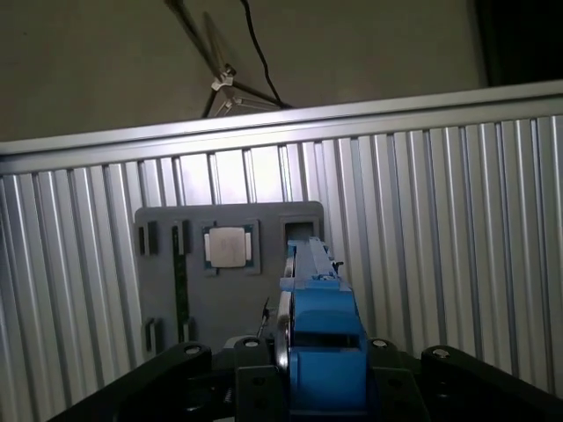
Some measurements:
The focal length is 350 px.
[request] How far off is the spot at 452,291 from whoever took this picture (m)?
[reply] 0.385 m
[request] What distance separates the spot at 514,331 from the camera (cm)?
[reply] 38.8 cm
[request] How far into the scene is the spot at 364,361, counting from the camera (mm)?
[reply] 93 mm
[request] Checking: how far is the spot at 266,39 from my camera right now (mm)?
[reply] 1130 mm
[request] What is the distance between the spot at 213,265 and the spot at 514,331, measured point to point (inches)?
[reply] 13.7 in
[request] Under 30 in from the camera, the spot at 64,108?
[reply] no
